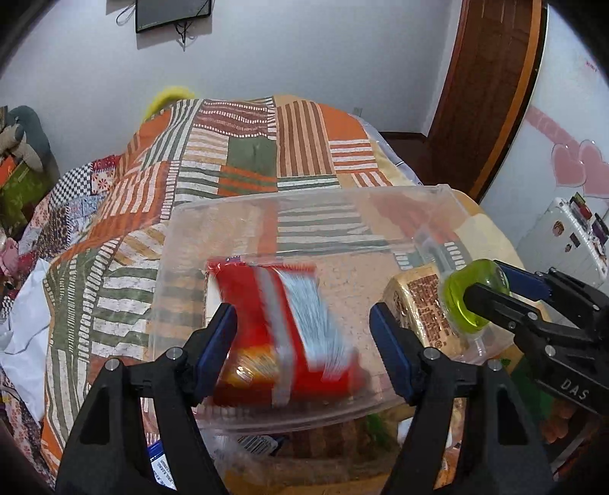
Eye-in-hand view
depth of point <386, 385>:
15 centimetres.
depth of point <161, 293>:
12 centimetres.
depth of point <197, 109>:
44 centimetres.
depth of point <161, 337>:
11 centimetres.
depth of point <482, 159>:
139 centimetres.
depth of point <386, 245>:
25 centimetres.
